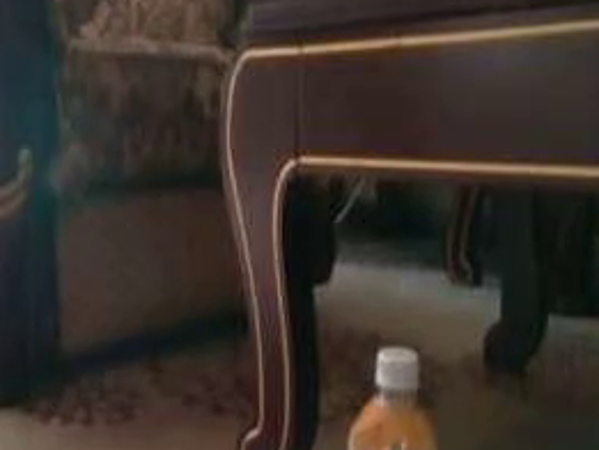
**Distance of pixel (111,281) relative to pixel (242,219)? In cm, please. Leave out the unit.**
46.7

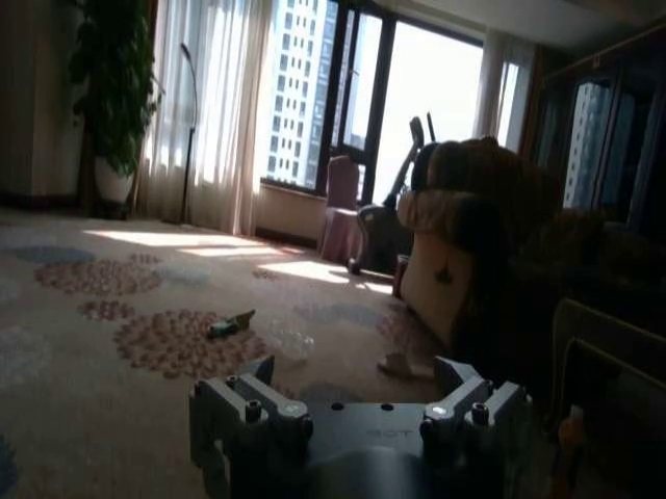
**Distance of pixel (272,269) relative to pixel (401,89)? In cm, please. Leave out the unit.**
260.5

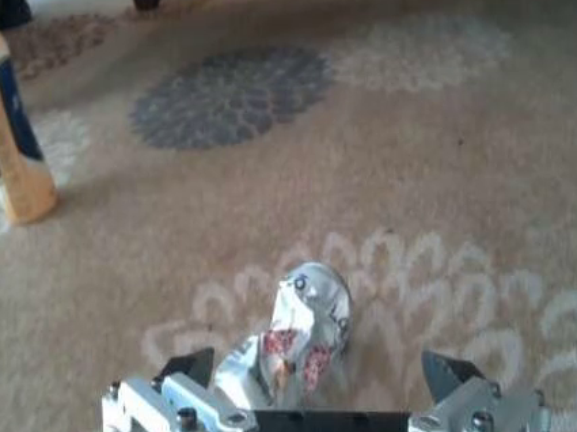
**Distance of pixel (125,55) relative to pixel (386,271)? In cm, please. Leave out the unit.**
84.9

